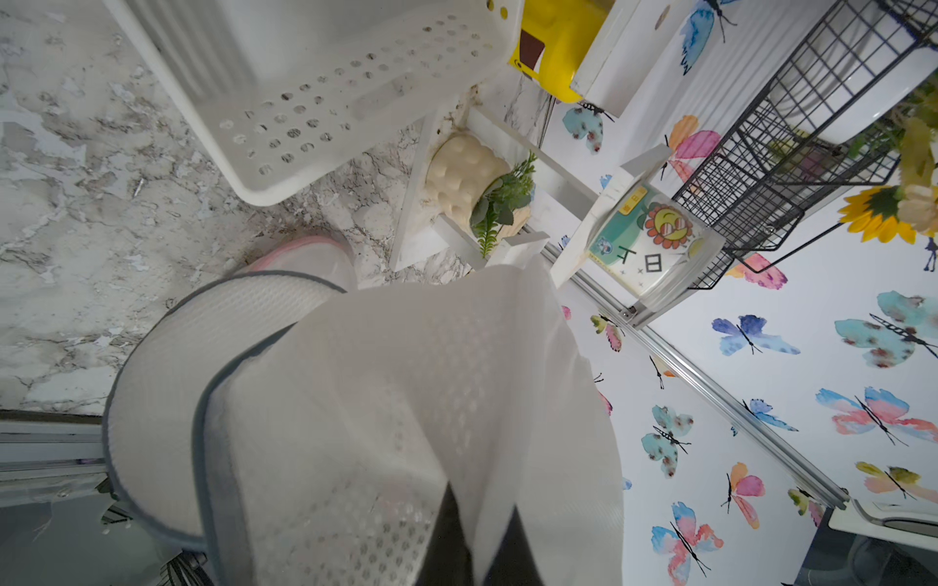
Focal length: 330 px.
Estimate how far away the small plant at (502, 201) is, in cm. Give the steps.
Actual size ~ 10.8 cm
Edge pixels: (476, 236), (536, 159)
Apparent size = sqrt((536 - 476)**2 + (236 - 159)**2) = 98 px
Distance = focal length * actual size / apparent size = 330 * 10.8 / 98 = 36.4 cm
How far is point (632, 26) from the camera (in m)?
0.247
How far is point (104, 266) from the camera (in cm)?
24.0
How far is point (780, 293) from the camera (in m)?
0.544
